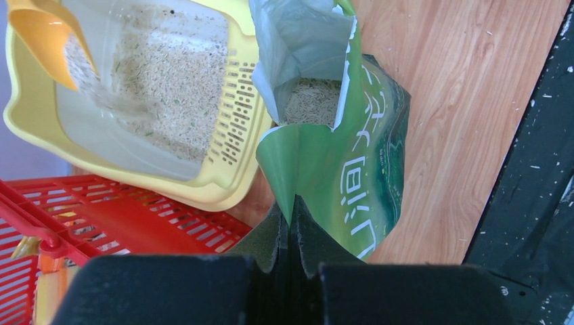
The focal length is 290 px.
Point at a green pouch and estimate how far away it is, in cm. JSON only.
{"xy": [338, 165], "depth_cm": 18.2}
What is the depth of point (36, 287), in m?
0.39
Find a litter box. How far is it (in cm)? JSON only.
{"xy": [53, 118], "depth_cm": 44.3}
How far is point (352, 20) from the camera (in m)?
0.17
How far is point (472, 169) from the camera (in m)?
0.35
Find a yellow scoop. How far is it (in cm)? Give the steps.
Pixel: (42, 22)
Endpoints: (31, 52), (76, 19)
Size in the image = sqrt((76 - 31)**2 + (52 - 19)**2) = 56 px
Physical size ~ 6.3 cm
Depth = focal length * physical size / size in the image = 290 * 6.3 / 56 = 32.6 cm
